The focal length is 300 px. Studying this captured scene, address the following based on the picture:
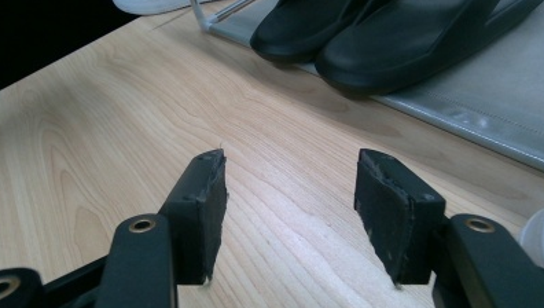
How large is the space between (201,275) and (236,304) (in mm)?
115

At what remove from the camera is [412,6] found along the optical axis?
277 millimetres

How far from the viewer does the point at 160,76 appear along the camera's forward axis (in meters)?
0.359

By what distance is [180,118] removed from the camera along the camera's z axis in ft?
0.975

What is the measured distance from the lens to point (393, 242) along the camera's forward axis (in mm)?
78

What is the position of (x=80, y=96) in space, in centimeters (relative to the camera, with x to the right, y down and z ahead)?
(-23.9, -7.1, 36.7)

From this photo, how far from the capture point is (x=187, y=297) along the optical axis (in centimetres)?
18.2

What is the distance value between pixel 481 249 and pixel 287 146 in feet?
0.622

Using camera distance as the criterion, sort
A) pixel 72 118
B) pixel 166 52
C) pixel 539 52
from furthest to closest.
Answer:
pixel 166 52, pixel 72 118, pixel 539 52

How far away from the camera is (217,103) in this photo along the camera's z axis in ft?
0.991

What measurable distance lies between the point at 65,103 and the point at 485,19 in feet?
1.472

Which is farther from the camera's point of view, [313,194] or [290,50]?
[290,50]

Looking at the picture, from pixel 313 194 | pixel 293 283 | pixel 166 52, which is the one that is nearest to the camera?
pixel 293 283

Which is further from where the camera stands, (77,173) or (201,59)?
(201,59)

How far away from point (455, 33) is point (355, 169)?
0.136 metres

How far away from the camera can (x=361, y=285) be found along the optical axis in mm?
168

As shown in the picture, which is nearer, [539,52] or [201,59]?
[539,52]

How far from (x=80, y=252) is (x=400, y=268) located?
231 millimetres

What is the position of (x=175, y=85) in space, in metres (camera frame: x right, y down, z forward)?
(-0.111, -0.078, 0.339)

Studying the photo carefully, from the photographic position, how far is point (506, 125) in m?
0.211

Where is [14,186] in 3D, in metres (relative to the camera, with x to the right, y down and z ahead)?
(-0.249, 0.031, 0.283)

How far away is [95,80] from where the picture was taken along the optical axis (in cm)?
38.7

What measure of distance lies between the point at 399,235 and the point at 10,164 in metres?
0.384
